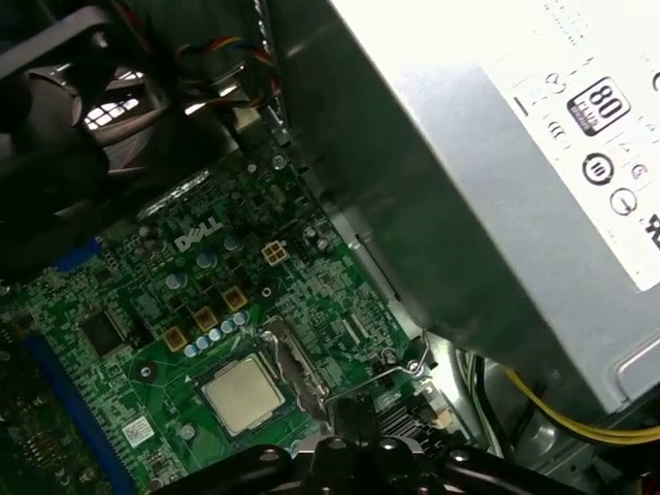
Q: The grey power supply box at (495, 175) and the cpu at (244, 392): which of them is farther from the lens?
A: The cpu is more distant.
